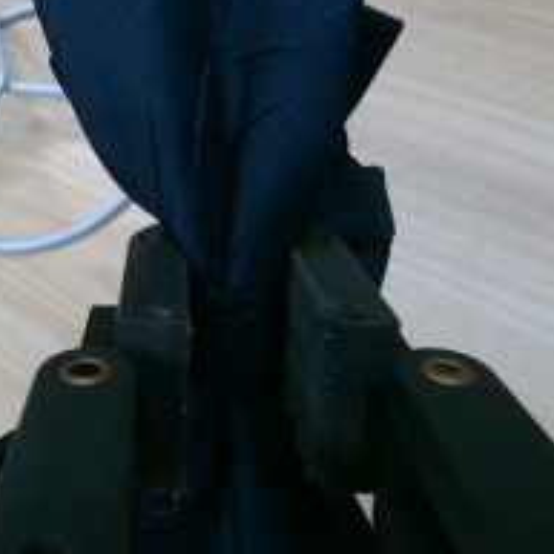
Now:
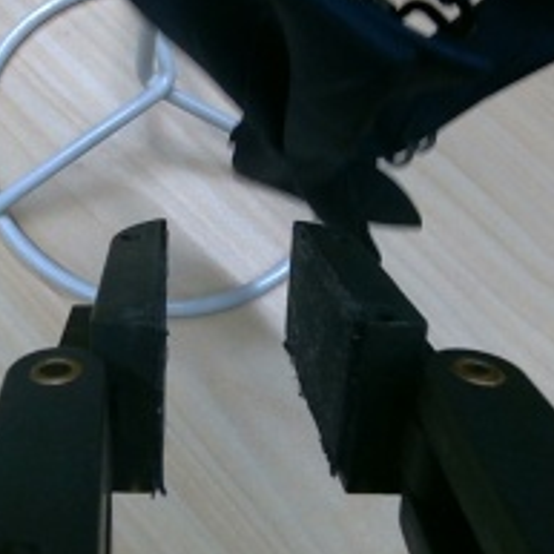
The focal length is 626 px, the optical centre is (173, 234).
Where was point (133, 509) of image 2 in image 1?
hidden
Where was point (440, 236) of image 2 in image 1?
hidden
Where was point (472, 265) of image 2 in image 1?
hidden
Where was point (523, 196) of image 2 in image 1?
hidden
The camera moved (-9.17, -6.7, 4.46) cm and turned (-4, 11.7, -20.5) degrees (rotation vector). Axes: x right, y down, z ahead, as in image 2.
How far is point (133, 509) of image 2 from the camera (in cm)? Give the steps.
Match in image 1: hidden, so can't triangulate
Depth by eye ~ 18.5 cm
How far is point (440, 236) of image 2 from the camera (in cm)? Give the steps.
Match in image 1: hidden, so can't triangulate
Depth by eye ~ 22.5 cm
